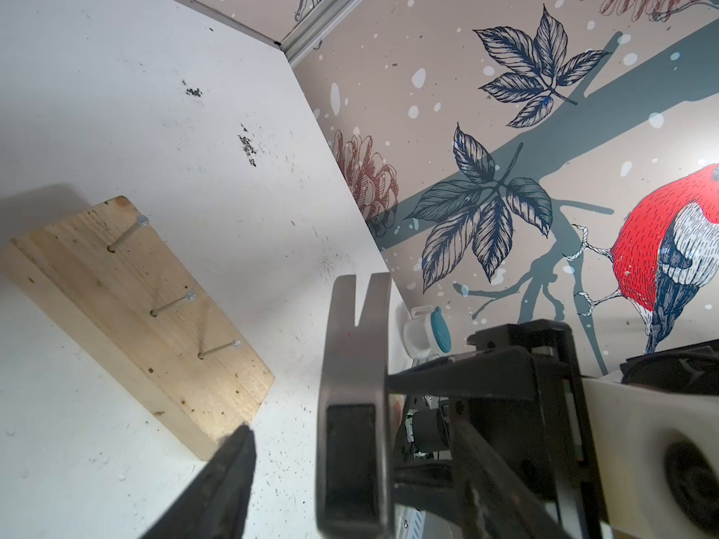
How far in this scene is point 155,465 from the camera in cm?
23.1

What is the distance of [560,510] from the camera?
12.0 cm

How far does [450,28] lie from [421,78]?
9.4 cm

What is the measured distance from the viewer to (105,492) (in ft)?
0.666

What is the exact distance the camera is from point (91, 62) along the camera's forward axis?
293 mm

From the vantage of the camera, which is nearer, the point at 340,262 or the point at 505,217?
the point at 340,262

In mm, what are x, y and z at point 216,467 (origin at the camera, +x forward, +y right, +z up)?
(74, -35, -45)

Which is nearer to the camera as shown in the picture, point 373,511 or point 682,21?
point 373,511

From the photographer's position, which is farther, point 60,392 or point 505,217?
point 505,217

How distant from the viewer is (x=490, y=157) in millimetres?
635

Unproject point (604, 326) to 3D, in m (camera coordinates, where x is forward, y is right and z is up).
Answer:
(0.674, 0.530, -0.115)

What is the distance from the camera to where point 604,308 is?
0.659m

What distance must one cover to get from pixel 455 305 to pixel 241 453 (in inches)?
29.56

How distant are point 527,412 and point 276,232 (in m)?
0.382

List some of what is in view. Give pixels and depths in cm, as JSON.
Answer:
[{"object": "wooden block", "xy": [133, 317], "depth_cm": 21.6}]

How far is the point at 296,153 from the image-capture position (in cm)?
56.7

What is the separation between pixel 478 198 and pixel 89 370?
26.70 inches

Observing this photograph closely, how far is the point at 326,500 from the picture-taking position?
0.090 meters
